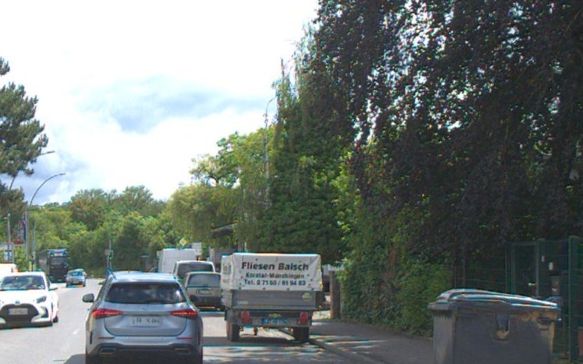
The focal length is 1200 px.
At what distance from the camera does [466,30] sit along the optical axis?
18.6 meters

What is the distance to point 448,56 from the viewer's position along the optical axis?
60.9ft

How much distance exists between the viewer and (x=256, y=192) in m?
44.0

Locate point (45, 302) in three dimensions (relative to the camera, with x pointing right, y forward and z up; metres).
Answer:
(-6.73, 32.39, -3.15)

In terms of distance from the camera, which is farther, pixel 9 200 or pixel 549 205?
pixel 9 200

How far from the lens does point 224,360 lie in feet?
65.2

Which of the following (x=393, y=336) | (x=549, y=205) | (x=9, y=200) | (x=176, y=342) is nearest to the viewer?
(x=176, y=342)

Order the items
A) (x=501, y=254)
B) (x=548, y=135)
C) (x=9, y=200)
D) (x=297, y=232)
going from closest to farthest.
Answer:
1. (x=501, y=254)
2. (x=548, y=135)
3. (x=297, y=232)
4. (x=9, y=200)

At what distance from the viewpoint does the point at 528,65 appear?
20164 millimetres

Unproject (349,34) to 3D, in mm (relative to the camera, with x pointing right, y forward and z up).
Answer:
(878, 19124, 2177)

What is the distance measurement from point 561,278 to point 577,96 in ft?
8.74

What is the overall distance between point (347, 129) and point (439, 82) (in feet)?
5.72

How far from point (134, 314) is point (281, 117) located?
27.4 meters

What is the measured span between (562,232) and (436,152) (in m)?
2.36

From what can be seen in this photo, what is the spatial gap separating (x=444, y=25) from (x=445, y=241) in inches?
137

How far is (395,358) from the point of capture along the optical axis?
63.7 feet

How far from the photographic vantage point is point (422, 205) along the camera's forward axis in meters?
22.2

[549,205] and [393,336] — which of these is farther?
[393,336]

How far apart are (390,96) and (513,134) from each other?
287 centimetres

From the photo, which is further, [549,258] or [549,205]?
[549,258]

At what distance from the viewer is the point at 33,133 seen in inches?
1944

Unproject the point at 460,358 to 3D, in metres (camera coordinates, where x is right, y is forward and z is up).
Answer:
(1.57, 11.37, -1.57)

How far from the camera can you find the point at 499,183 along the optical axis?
18.6 metres
